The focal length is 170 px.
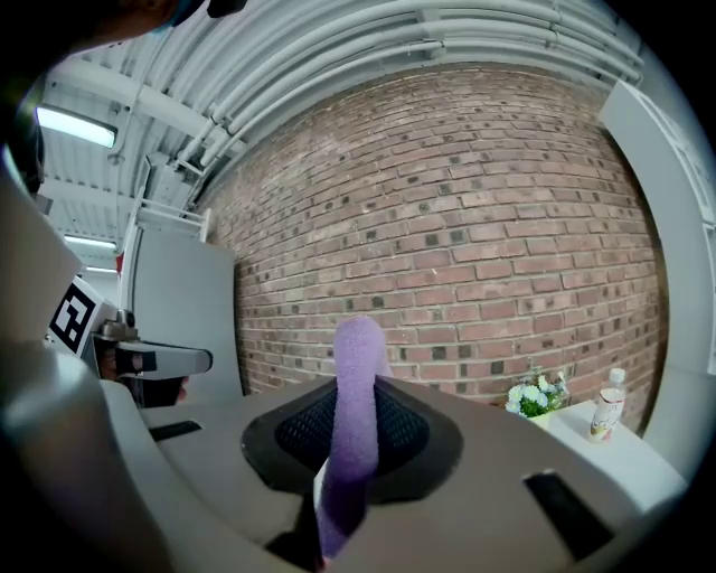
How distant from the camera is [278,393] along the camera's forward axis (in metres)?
0.073

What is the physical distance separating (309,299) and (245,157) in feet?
4.782

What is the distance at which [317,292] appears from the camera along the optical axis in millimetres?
654

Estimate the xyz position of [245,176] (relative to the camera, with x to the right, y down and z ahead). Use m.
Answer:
(-0.852, -0.874, 0.992)

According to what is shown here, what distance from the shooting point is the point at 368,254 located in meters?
0.579

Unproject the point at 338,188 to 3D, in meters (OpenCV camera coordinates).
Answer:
(-0.084, -0.435, 0.646)

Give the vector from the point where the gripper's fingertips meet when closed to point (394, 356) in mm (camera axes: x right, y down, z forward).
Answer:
(124, 158, 418)

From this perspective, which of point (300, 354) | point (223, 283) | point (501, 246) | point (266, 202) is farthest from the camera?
point (266, 202)

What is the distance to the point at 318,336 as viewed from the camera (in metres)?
0.642

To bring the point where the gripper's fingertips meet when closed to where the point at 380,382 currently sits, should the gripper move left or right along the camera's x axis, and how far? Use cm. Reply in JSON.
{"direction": "right", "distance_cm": 2.0}

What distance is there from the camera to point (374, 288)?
564 mm

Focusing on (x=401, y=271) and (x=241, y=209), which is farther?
(x=241, y=209)

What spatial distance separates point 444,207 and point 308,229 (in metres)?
0.540

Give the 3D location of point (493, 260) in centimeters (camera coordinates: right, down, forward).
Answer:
(40.6, -9.5, 42.4)

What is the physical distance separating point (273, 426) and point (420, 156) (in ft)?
2.558

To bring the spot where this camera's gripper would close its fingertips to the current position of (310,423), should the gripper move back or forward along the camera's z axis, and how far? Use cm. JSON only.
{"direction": "back", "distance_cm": 4.0}

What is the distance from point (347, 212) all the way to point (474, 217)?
17.83 inches

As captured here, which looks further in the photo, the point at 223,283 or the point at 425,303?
the point at 223,283

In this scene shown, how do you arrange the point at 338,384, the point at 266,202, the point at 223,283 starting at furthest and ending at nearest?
1. the point at 266,202
2. the point at 223,283
3. the point at 338,384

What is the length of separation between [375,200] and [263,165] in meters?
0.943

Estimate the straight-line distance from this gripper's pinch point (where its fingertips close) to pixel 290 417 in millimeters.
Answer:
56

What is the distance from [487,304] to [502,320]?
68 millimetres

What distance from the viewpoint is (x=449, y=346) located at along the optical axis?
463mm

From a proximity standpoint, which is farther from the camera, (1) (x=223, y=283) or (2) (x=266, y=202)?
(2) (x=266, y=202)

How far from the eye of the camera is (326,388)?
0.271 feet

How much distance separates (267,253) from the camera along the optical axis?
0.789 metres

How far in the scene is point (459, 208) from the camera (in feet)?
1.536
